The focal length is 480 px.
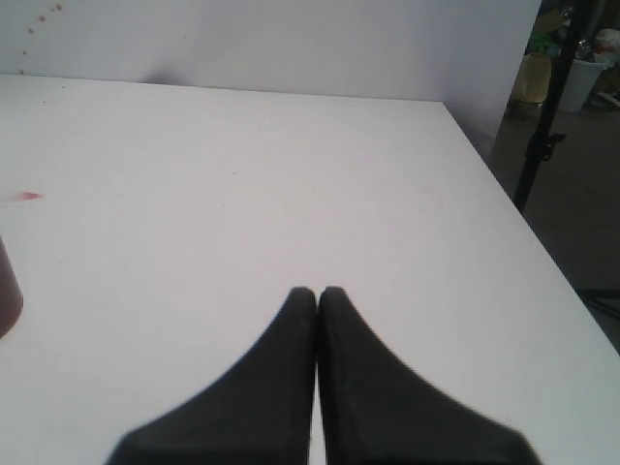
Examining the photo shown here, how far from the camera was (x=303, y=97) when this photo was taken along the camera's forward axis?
2.302ft

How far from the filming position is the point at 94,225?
0.404 metres

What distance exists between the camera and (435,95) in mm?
724

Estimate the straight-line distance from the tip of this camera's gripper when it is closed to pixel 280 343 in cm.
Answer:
3.5

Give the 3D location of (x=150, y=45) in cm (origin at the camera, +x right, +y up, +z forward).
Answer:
(-22.4, 23.7, 68.1)

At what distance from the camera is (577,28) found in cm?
60.2

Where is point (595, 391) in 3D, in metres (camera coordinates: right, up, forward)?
(0.179, -0.112, 0.301)

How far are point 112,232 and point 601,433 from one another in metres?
0.369

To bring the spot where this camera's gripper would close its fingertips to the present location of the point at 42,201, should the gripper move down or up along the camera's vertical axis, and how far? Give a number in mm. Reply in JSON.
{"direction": "up", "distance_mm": 44}

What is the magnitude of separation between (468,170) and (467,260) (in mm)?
170

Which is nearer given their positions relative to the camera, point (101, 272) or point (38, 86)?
point (101, 272)

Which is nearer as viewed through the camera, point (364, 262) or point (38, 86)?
point (364, 262)

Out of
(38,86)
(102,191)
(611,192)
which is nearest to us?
(102,191)

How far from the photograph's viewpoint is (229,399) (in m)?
0.067

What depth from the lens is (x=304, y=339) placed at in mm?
90

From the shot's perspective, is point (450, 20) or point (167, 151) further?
point (450, 20)

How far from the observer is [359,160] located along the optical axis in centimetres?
54.1

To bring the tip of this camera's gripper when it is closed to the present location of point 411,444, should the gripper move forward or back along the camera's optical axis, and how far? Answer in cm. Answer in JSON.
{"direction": "back", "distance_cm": 6.7}

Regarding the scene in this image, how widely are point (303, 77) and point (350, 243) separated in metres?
0.382

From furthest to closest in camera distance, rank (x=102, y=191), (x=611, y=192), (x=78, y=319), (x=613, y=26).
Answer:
(x=613, y=26)
(x=611, y=192)
(x=102, y=191)
(x=78, y=319)

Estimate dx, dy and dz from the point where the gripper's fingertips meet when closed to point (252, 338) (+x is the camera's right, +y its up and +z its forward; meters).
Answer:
(-0.039, -0.049, 0.194)

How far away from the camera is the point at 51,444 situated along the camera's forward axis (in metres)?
0.247

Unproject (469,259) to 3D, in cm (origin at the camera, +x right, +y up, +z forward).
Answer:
(13.5, -3.9, 40.4)

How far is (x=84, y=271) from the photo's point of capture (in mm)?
355

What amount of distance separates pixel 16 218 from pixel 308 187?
25.8 cm

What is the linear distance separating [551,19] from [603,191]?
3.056 feet

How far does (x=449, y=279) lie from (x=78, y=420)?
0.886 ft
